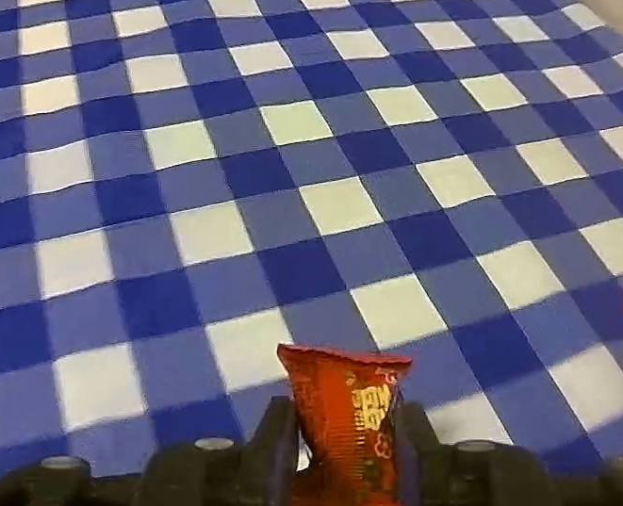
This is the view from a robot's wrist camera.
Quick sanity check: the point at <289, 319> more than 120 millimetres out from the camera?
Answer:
yep
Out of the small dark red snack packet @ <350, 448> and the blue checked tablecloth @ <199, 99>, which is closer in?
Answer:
Closer: the small dark red snack packet
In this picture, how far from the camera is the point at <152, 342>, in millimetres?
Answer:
Depth: 237 millimetres.
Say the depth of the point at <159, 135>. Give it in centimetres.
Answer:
It's about 30.8 centimetres away.
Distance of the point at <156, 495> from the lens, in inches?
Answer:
Close to 3.4 inches.
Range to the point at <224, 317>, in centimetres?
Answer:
Depth: 24.7 centimetres.
